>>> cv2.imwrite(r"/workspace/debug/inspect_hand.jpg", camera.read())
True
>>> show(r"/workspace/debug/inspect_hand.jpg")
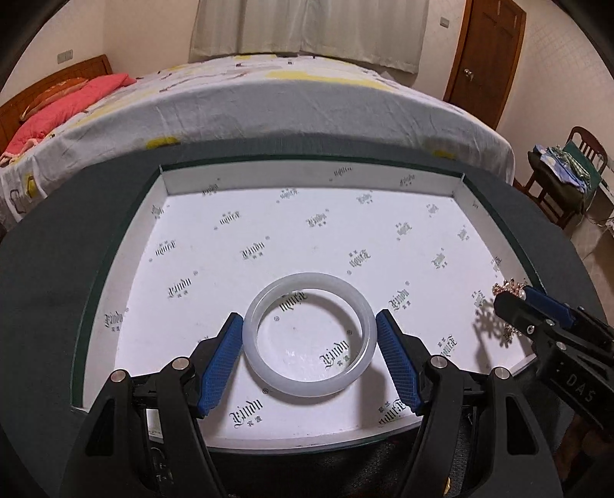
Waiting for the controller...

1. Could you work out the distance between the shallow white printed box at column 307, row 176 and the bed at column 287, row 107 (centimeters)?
22.6
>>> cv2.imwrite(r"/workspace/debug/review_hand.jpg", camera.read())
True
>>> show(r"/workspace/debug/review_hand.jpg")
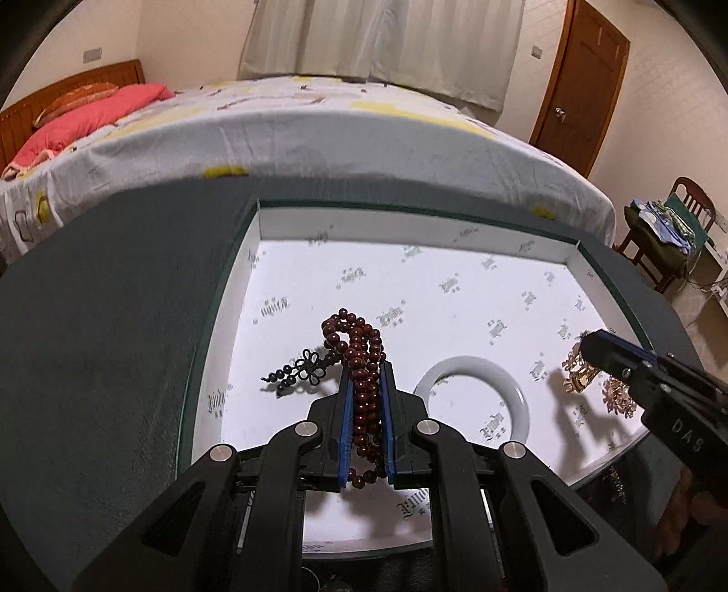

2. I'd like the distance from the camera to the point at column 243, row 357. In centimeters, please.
14.0
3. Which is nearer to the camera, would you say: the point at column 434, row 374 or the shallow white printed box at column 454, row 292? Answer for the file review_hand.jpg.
point at column 434, row 374
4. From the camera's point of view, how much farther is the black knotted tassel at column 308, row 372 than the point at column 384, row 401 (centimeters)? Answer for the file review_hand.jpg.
4.8
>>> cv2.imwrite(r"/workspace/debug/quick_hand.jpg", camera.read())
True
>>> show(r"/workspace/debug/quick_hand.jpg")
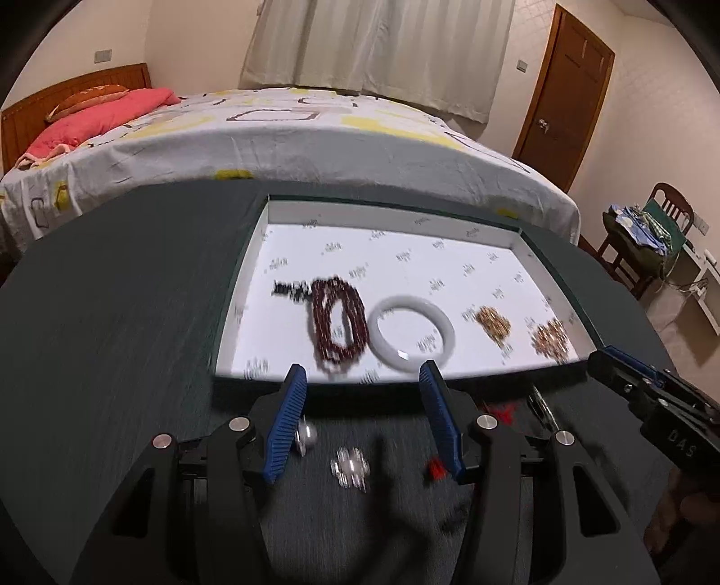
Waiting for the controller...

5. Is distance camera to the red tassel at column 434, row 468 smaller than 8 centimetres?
nope
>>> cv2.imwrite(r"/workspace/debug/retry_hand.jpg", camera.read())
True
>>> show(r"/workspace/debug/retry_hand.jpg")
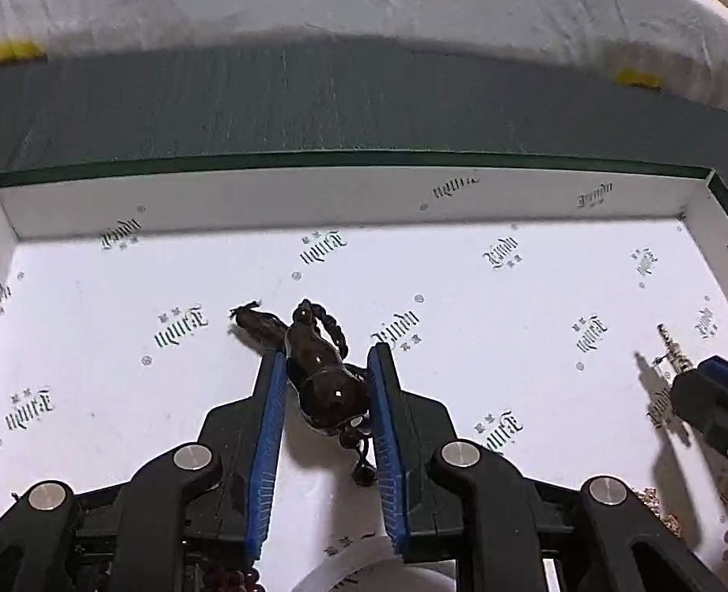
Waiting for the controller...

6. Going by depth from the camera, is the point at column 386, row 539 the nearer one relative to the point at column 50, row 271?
yep
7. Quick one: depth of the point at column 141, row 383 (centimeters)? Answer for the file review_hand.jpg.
11.9
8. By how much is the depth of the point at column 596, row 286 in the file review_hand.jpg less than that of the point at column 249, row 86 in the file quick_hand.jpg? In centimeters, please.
105.4
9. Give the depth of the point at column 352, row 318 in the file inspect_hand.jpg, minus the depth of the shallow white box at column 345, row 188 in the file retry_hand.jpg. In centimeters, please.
-3.3
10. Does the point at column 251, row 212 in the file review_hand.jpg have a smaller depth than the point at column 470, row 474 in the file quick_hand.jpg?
nope
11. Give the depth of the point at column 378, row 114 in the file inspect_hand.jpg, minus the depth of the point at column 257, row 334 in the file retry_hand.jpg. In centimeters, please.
21.0
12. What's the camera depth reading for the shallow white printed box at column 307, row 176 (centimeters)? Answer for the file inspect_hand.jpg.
21.5
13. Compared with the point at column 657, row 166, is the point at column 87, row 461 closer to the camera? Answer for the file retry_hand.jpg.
yep
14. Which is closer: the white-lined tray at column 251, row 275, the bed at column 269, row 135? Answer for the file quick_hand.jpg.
white-lined tray
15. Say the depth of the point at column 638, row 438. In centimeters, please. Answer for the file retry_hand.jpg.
15.3
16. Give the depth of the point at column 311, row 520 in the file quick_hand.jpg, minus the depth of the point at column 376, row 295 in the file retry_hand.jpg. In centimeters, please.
-6.1
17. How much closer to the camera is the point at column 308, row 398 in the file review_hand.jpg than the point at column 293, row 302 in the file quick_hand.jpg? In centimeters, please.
8.3
